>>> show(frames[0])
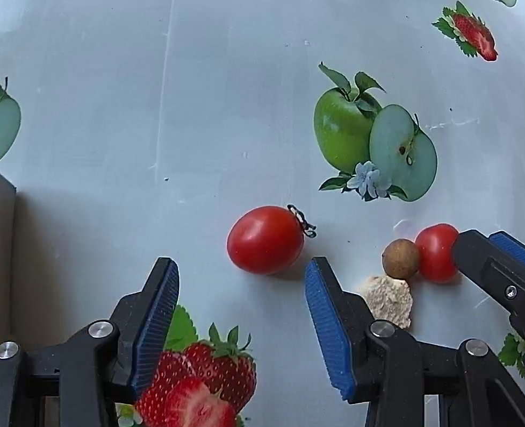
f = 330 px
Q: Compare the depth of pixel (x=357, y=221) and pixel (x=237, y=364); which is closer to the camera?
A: Pixel (x=237, y=364)
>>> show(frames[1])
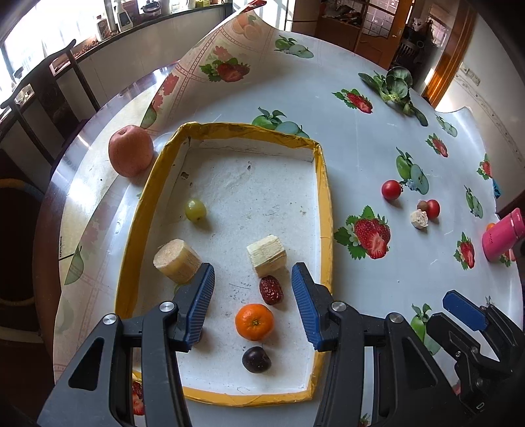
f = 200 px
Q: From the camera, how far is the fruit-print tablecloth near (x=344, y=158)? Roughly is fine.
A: 277 mm
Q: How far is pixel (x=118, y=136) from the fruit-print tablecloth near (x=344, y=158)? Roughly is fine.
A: 327 mm
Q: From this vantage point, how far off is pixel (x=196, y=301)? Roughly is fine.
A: 83 mm
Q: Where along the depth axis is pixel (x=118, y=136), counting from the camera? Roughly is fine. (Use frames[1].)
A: 213 mm
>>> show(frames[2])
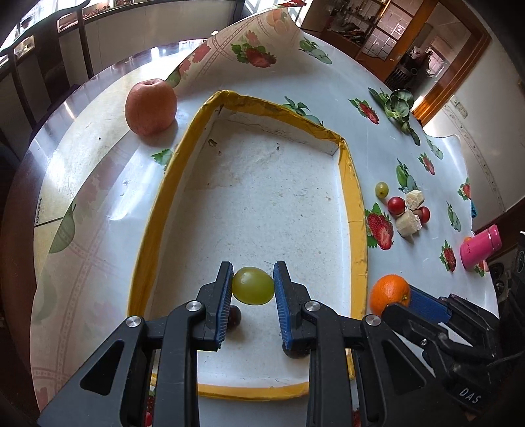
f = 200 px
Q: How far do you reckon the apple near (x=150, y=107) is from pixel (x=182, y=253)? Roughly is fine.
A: 164 mm
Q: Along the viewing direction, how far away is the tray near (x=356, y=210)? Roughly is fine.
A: 205 mm
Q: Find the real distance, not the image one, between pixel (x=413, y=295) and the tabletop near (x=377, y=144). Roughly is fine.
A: 307 mm
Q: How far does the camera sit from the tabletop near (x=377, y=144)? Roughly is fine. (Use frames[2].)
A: 319 mm
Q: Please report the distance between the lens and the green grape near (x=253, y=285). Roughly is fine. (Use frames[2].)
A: 112 mm
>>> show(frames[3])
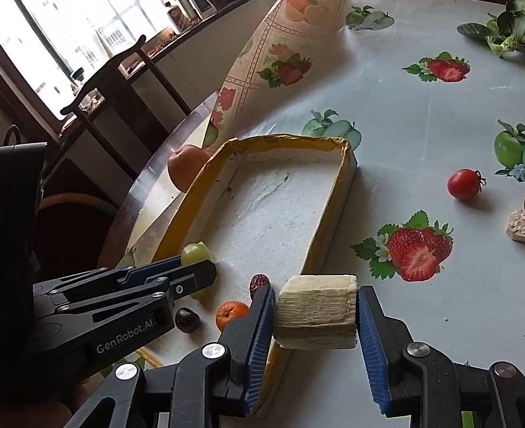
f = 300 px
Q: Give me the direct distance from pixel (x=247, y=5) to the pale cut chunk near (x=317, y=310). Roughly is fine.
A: 1515 mm
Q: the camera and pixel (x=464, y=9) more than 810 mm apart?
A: No
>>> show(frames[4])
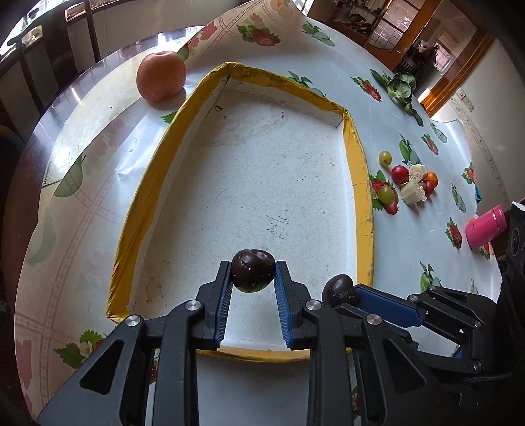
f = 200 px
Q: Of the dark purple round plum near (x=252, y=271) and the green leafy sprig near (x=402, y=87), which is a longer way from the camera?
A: The green leafy sprig
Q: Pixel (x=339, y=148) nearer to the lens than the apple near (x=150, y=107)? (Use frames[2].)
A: No
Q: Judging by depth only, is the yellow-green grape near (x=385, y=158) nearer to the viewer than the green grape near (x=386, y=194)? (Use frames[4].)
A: No
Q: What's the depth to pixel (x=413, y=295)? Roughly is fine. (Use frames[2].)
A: 115 mm
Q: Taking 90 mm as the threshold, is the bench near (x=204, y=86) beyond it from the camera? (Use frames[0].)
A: Yes
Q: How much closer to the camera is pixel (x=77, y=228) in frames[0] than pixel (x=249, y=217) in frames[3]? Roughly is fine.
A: 228 mm
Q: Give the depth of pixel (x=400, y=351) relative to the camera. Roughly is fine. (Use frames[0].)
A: 72 mm
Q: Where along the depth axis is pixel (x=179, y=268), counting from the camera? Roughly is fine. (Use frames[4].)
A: 147 mm
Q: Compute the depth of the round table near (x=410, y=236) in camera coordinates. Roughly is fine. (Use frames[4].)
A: 229 mm
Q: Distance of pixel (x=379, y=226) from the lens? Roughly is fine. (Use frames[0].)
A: 178 mm
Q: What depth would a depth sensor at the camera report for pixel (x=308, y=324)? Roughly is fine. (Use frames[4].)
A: 72 mm
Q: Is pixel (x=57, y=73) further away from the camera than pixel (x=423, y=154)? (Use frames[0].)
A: No
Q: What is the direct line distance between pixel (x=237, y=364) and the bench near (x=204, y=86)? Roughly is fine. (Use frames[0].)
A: 140 mm
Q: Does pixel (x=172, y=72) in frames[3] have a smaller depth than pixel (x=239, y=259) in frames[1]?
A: No
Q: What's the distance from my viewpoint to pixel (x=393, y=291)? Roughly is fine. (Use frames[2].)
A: 114 mm
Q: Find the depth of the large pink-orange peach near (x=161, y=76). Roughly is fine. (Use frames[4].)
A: 183 mm
